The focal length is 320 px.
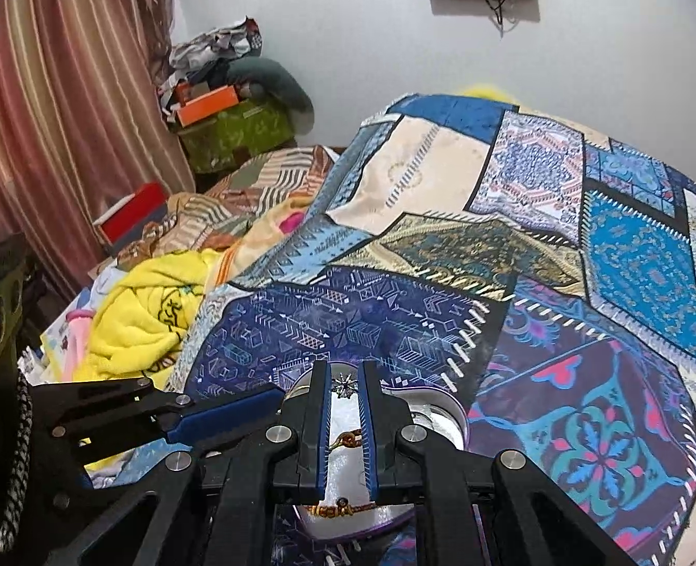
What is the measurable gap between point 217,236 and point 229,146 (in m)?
0.835

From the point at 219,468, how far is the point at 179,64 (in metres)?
1.833

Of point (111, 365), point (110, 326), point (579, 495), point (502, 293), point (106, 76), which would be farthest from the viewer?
point (106, 76)

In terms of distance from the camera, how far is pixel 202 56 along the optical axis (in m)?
1.155

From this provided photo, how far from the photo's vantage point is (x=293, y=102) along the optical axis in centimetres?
141.3

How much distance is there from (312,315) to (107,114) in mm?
1788

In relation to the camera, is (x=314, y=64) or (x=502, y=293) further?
(x=314, y=64)

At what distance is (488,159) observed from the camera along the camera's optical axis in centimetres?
47.1

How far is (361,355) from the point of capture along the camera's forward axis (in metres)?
0.209

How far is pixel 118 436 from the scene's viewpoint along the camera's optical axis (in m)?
0.097

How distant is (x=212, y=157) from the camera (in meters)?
1.418

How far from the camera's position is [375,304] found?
23.1 cm

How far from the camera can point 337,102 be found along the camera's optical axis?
1400 millimetres

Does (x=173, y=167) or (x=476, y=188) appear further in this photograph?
(x=173, y=167)

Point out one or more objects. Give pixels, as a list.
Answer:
- brown chain (345, 439)

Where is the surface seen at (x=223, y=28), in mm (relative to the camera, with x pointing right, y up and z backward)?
(-589, 1252, -1113)

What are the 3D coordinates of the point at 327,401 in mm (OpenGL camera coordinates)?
(-6, -36, -93)
